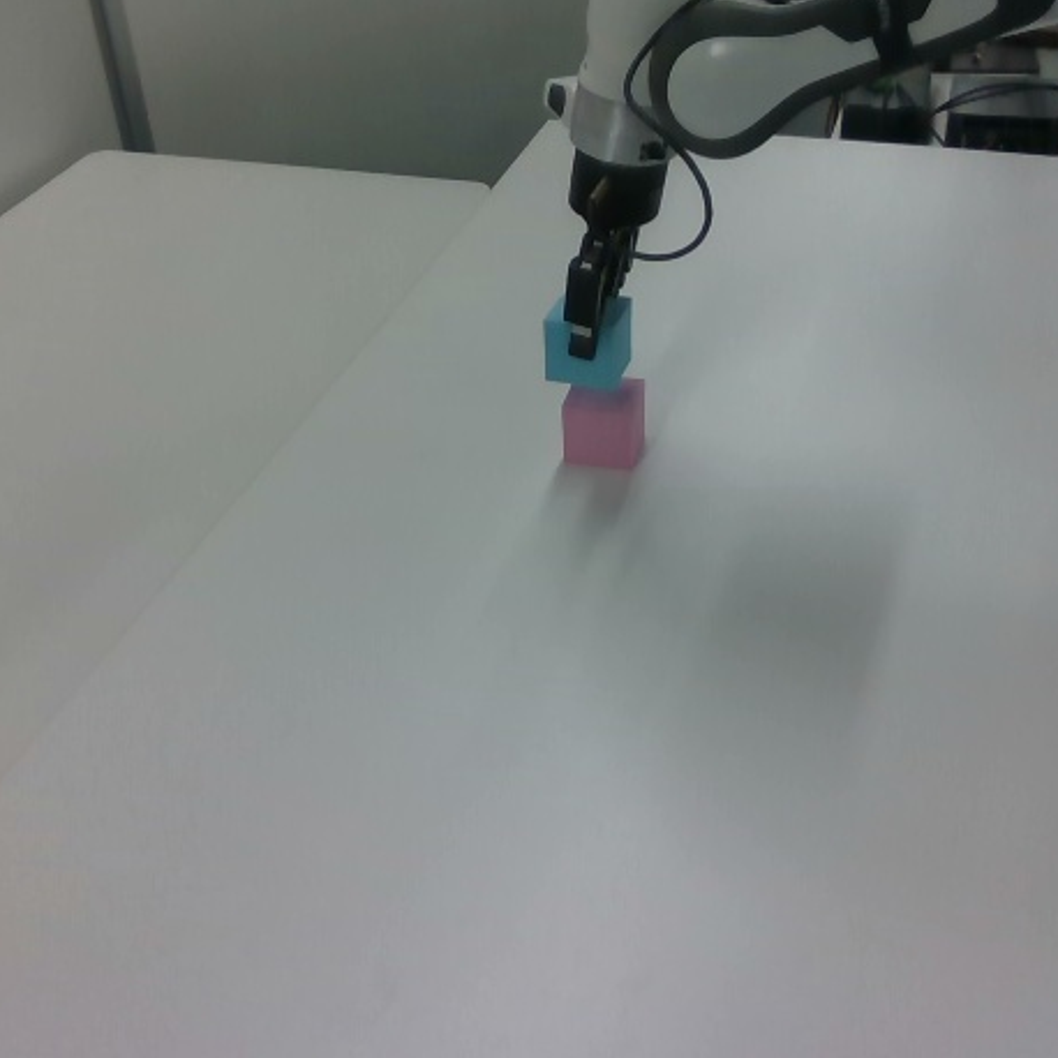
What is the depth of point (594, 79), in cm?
105.2
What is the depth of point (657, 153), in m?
1.063
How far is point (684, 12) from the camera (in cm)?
100.8
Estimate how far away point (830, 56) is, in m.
0.898
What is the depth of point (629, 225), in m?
1.113
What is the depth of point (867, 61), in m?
0.895
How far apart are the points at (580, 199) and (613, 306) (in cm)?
13.5
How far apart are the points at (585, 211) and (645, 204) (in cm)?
4.7
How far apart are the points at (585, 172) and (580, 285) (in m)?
0.088
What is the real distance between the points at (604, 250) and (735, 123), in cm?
20.6
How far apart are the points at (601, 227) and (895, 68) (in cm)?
28.1
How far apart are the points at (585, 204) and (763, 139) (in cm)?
19.7
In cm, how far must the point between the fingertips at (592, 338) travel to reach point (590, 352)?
3.5
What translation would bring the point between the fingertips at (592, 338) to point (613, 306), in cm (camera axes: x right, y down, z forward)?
1.9, -2.9, 0.7
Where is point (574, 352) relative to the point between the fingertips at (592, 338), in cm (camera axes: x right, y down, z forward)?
-1.9, 1.5, -3.2
